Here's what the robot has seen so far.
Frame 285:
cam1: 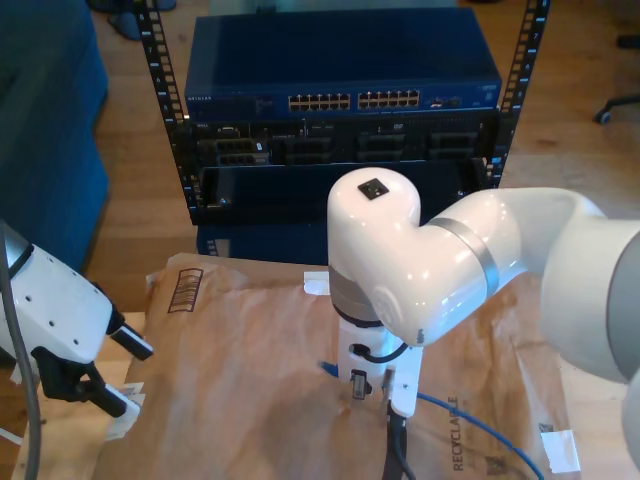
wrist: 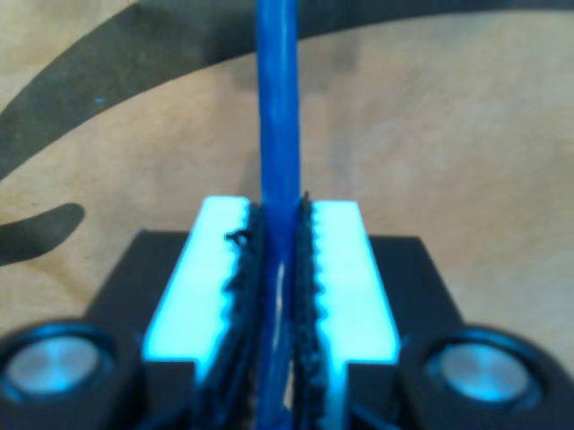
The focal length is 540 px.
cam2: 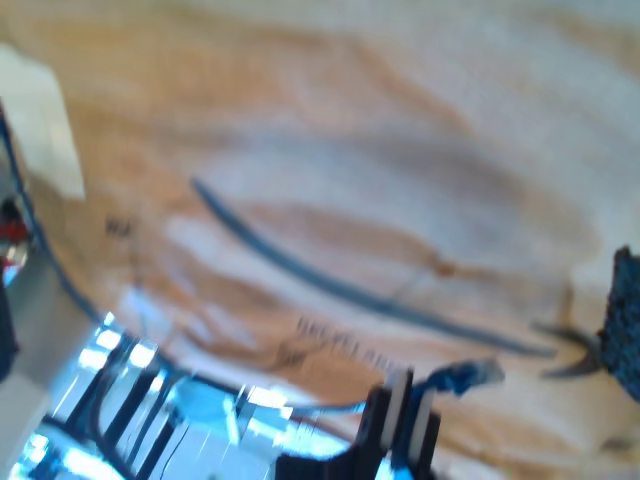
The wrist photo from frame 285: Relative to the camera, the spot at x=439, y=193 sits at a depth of 15.5 cm.
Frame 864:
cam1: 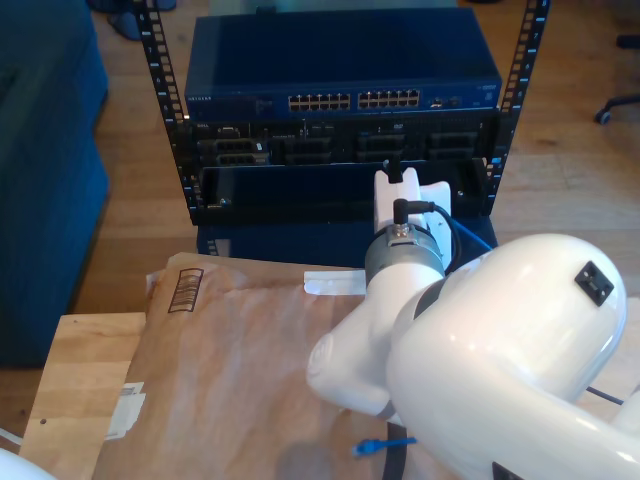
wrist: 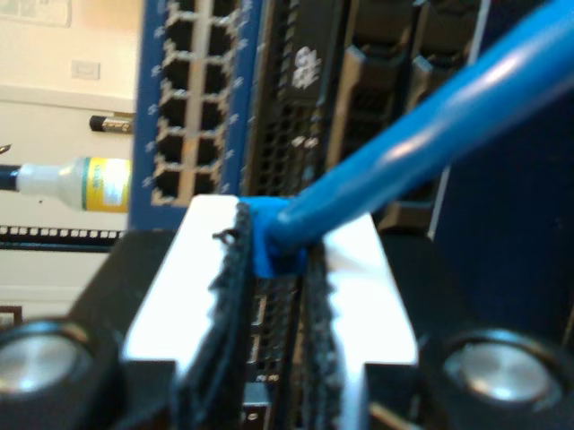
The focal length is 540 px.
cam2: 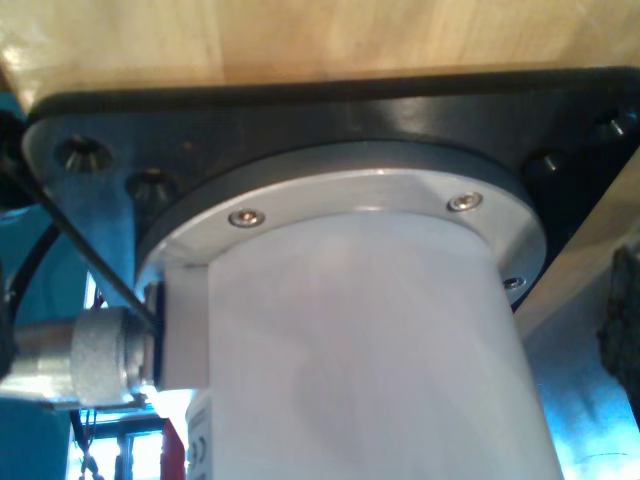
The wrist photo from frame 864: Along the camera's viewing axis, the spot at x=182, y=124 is 22.1 cm out.
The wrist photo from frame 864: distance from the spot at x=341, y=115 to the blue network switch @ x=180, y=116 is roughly 6.4 cm
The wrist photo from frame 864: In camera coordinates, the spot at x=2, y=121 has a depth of 277.1 cm.
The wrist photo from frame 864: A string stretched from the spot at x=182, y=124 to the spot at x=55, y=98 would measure 289.4 cm.
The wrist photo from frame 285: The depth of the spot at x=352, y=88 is 14.6 cm.
